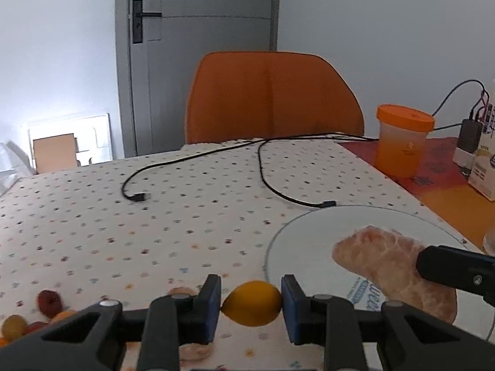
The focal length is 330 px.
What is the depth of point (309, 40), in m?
1.42
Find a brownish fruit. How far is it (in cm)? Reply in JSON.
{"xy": [48, 298], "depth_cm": 22.4}
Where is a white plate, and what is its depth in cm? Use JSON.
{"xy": [299, 251], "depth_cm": 28.9}
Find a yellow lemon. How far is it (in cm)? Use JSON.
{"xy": [253, 305], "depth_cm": 13.7}
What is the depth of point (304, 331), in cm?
10.1
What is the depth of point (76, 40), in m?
1.29
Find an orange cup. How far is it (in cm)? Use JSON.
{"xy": [406, 126], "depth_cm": 45.8}
